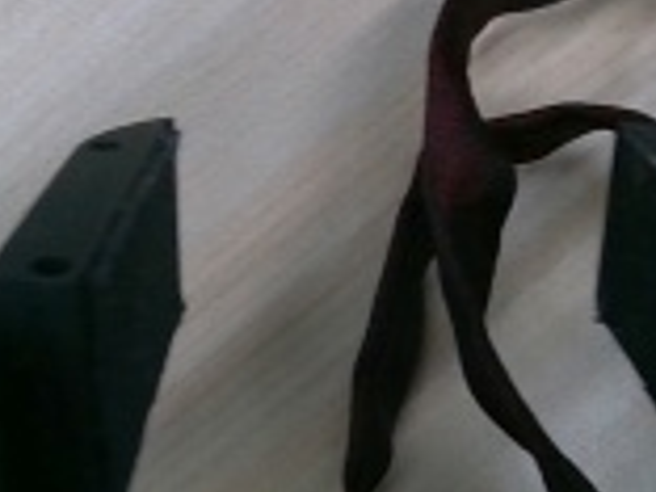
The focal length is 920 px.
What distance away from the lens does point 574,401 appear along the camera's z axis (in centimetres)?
13.1

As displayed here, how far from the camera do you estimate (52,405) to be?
76mm

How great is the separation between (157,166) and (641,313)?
5.2 cm

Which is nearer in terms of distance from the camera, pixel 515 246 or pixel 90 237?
pixel 90 237

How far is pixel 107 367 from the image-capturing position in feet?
0.256

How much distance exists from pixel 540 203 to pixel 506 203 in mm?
15

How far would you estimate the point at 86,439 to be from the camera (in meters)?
0.077

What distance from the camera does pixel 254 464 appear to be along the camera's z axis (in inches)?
5.08

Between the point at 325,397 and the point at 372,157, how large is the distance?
0.114 ft

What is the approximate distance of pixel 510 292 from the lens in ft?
0.432

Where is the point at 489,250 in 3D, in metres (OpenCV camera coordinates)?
(0.022, 0.000, 0.127)

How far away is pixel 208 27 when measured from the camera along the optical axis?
133 mm

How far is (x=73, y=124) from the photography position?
13.1cm

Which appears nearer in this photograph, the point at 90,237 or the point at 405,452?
the point at 90,237

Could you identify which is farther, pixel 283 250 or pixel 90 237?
pixel 283 250

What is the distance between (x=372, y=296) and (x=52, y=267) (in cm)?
6.2

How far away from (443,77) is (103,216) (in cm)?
4.2

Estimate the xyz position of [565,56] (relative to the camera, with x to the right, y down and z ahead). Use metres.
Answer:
(0.035, -0.028, 0.134)

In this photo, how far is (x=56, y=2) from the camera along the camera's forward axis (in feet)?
0.434

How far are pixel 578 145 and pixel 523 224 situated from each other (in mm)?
15

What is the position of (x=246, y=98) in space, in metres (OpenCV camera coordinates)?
(-0.012, -0.022, 0.132)
